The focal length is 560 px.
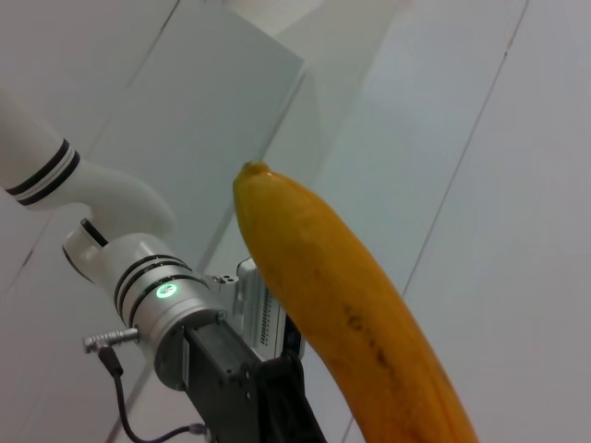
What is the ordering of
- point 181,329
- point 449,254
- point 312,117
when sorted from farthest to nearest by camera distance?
point 312,117
point 449,254
point 181,329

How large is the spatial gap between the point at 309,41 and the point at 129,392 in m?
1.011

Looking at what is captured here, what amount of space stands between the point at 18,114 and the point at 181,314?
21.1 centimetres

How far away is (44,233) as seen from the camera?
4.149ft

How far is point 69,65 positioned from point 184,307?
109.1 cm

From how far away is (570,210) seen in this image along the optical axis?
59.0 cm

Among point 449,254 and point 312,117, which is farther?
point 312,117

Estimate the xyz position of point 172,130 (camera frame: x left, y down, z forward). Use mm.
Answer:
(319, -230, 1379)

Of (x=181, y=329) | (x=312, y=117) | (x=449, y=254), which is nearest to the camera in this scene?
(x=181, y=329)

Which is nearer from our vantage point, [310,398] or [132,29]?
[310,398]

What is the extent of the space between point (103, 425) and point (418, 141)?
990 millimetres

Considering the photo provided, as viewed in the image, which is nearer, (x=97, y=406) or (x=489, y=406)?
(x=489, y=406)

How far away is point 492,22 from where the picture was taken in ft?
2.784

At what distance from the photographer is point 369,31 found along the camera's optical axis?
1.225m

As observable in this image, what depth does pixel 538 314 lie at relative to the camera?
56.1 centimetres

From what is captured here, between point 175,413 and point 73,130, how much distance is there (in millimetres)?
674

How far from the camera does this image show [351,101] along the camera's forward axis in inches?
44.75

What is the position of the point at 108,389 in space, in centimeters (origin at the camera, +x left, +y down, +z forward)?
(45.4, 39.0, 132.5)

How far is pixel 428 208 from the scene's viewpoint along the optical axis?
0.778m

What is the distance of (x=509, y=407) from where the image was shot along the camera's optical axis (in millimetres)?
538

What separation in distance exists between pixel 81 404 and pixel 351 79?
3.144ft

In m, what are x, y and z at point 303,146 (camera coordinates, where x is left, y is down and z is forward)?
(-0.003, -0.171, 1.224)

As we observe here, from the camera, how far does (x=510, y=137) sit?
2.345ft
